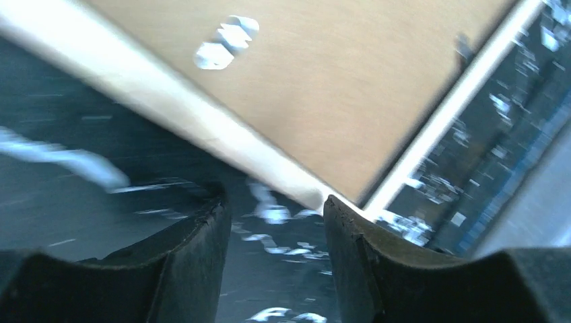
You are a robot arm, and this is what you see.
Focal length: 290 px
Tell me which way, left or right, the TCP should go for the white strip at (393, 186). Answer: right
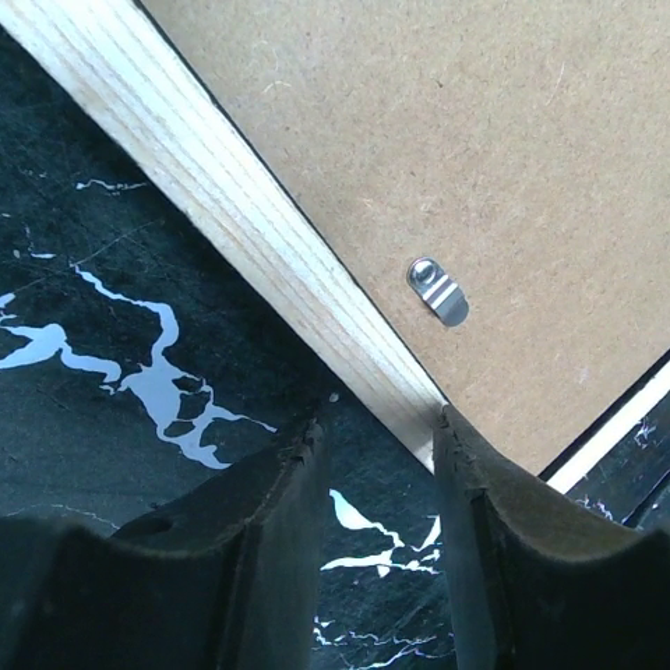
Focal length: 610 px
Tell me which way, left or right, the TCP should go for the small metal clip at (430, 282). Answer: right
